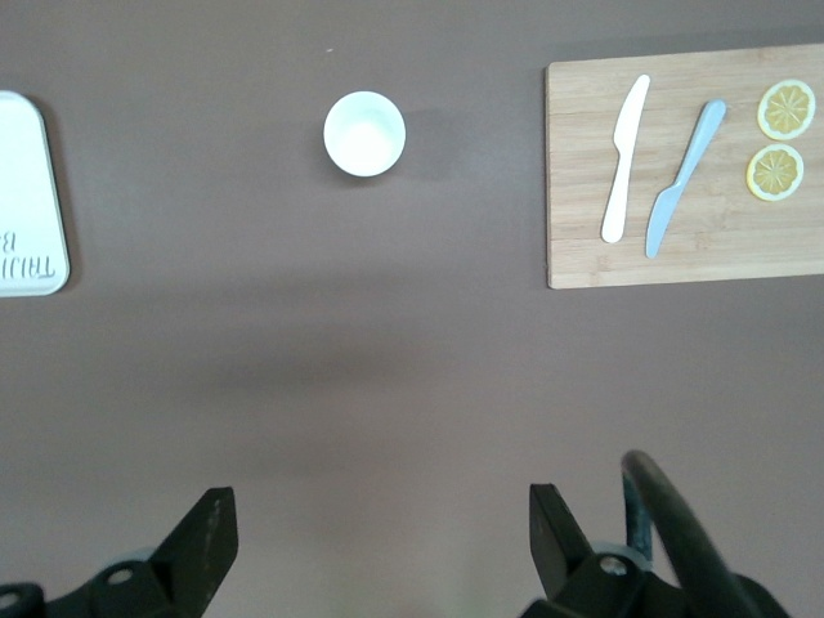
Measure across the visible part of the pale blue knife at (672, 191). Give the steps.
Physical size ≈ 16.5 cm
Opposite edges: (646, 247), (718, 99)
Size in pixels = sqrt((718 - 646)^2 + (247 - 99)^2) = 165 px
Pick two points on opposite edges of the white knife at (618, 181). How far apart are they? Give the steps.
Physical size ≈ 16.9 cm
Opposite edges: (608, 242), (636, 80)
Size in pixels = sqrt((636 - 608)^2 + (242 - 80)^2) = 164 px
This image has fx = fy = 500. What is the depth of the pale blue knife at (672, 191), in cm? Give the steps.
Depth = focal length * physical size / size in pixels = 500 * 16.5 / 165 = 50.0 cm
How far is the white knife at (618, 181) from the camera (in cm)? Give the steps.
Depth = focal length * physical size / size in pixels = 500 * 16.9 / 164 = 51.5 cm
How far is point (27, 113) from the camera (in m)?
0.54
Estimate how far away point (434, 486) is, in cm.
62.2
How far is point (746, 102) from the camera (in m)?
0.51
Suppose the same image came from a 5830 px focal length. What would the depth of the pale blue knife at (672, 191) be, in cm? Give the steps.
Depth = focal length * physical size / size in pixels = 5830 * 16.5 / 165 = 583.0 cm
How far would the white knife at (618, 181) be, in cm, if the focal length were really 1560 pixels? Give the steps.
Depth = focal length * physical size / size in pixels = 1560 * 16.9 / 164 = 160.8 cm
